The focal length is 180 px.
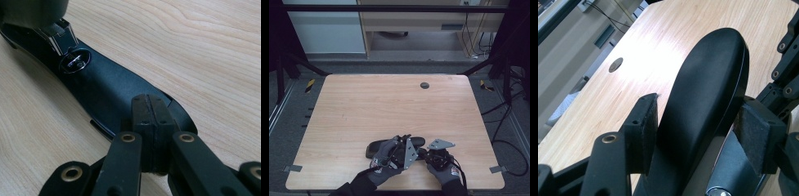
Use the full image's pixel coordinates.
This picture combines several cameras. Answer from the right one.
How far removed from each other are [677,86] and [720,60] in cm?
2.6

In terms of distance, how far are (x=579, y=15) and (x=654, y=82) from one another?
1273 millimetres

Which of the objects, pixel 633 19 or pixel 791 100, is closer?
pixel 791 100

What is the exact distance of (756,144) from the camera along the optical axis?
7.5 centimetres

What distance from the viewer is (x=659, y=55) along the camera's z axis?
0.369 metres

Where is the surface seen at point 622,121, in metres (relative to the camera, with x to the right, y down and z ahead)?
(-0.081, 0.041, 0.318)

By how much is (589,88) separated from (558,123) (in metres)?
0.115

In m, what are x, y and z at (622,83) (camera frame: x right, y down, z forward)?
(-0.099, -0.031, 0.391)

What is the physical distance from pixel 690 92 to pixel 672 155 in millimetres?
31

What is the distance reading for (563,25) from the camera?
49.24 inches

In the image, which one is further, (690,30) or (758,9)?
(690,30)

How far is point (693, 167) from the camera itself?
7.6 cm

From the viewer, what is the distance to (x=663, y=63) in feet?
1.129

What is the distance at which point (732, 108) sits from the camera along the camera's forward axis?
78 mm

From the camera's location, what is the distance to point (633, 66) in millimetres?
406

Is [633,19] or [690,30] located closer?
[690,30]

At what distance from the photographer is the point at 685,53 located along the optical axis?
0.323 m
